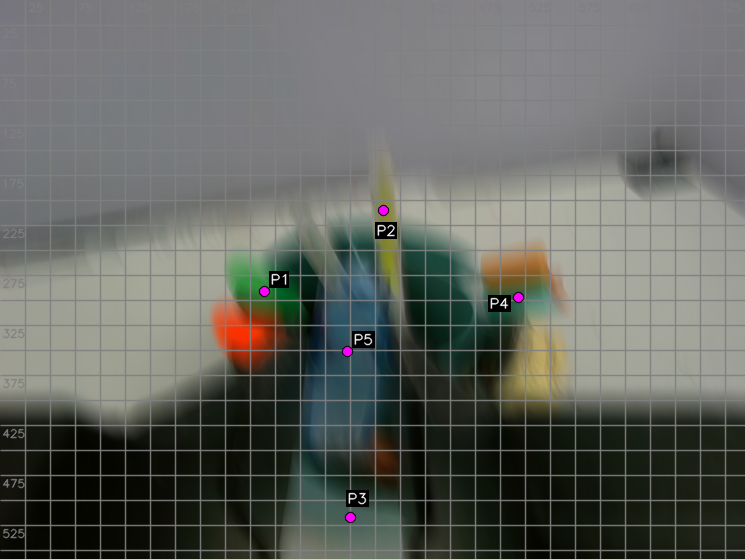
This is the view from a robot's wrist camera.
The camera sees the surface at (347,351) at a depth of 13.4 centimeters.
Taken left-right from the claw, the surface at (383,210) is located 1.3 centimeters right.
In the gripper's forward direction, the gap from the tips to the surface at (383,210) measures 5.8 centimeters.
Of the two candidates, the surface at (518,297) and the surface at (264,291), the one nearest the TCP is the surface at (264,291).
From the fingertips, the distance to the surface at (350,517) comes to 8.4 centimeters.
